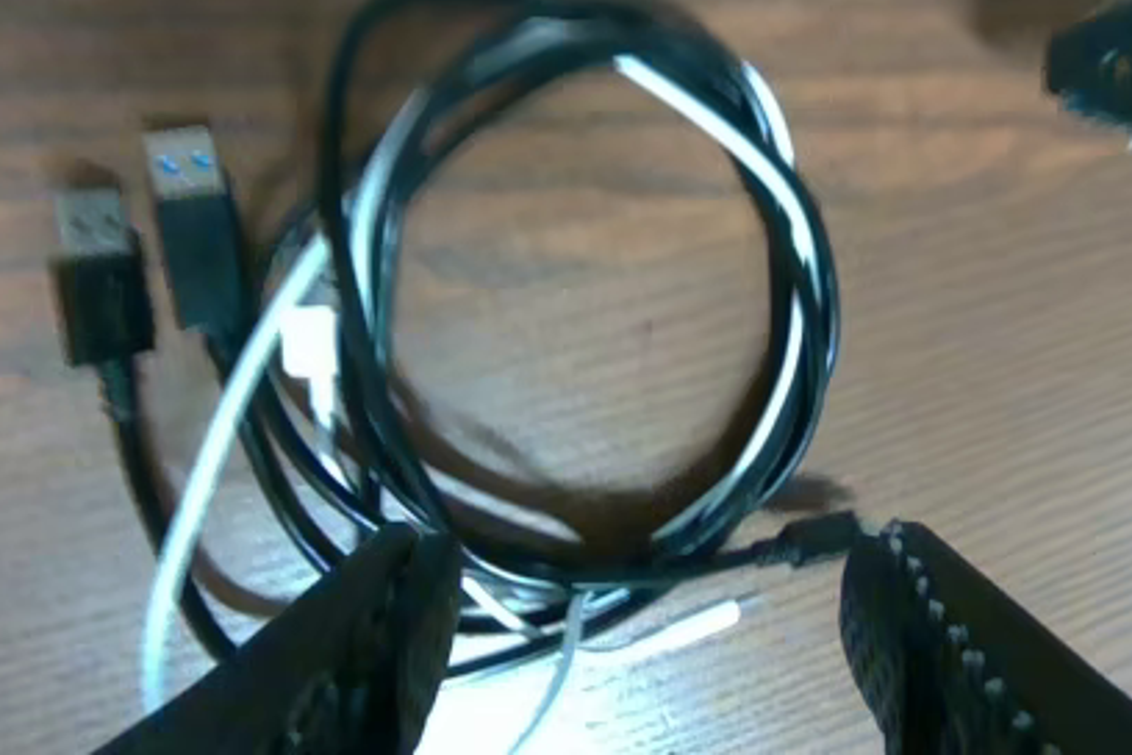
**What's your best estimate of how long the black USB plug seen at column 101, row 267 is? A rough figure will do.**
Around 0.03 m.

**Guess how far the black USB plug seen at column 101, row 267 is from the lens. A rough figure will do.**
Around 0.18 m.

